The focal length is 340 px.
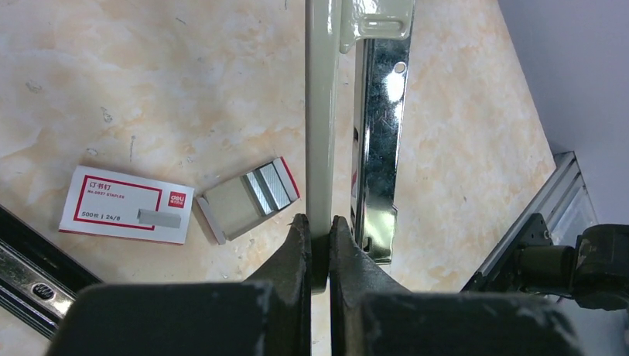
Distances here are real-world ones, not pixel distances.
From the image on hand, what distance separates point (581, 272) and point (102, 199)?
46.2 cm

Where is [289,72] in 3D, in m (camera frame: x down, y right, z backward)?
(-0.094, -0.022, -0.299)

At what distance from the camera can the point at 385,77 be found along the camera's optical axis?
0.341 feet

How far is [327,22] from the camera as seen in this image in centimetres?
8.8

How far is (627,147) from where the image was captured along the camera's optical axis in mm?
560

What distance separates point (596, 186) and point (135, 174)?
77.1cm

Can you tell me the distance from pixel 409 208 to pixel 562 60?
458mm

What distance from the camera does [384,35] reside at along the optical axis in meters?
0.095

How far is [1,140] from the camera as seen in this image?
0.188 meters

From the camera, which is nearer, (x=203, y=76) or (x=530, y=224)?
(x=203, y=76)

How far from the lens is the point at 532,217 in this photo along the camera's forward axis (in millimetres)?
496

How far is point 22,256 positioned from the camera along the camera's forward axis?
168 millimetres

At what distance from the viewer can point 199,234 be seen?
0.784 ft

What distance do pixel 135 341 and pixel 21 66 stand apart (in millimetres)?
241

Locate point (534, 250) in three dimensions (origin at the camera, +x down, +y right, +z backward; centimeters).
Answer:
(9.6, 29.1, -43.1)

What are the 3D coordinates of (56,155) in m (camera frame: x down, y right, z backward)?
(-0.014, -0.154, -0.201)

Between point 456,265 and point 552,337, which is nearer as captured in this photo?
point 552,337

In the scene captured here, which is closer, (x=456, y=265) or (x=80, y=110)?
(x=80, y=110)

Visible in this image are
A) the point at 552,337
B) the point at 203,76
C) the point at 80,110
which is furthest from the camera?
the point at 203,76

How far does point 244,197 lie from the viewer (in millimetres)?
258

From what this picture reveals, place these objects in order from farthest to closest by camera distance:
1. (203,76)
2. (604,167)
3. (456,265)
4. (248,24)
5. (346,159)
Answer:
1. (604,167)
2. (456,265)
3. (346,159)
4. (248,24)
5. (203,76)

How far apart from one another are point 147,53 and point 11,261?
0.491 ft

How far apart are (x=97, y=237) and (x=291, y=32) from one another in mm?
226
